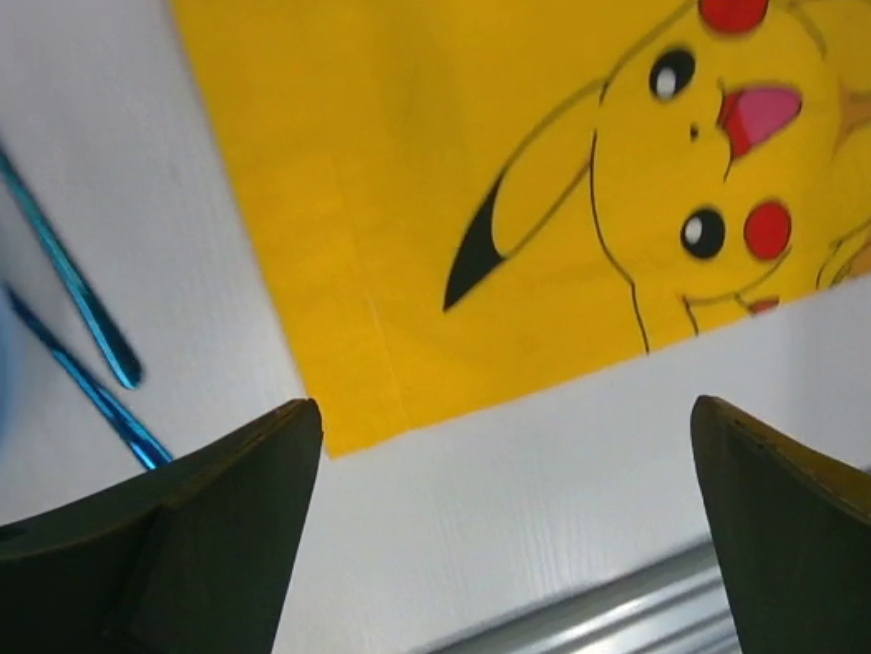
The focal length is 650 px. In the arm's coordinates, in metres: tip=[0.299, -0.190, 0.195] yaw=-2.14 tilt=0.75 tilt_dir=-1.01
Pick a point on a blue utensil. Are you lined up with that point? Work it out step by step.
Blue utensil: pixel (116, 351)
Spot straight below the gripper: (379, 302)
Offset right in the image ≈ -0.110 m
Offset up in the image ≈ -0.013 m
Image right, in the arm's axes = (cos(yaw), sin(yaw)) = (cos(-2.14), sin(-2.14)) = (-0.539, -0.842)
Image up, in the arm's axes = (-sin(yaw), cos(yaw)) = (0.842, -0.539)
Move = offset right × image right + offset up × image up = -0.110 × (-0.539, -0.842) + (-0.013) × (0.842, -0.539) = (0.048, 0.100) m
Goal = tip + move = (0.299, -0.190) + (0.048, 0.100) = (0.347, -0.090) m
Distance to move = √(0.048² + 0.100²) = 0.111 m
Lined up (within 0.02 m)? 0.111 ≥ 0.02, so no
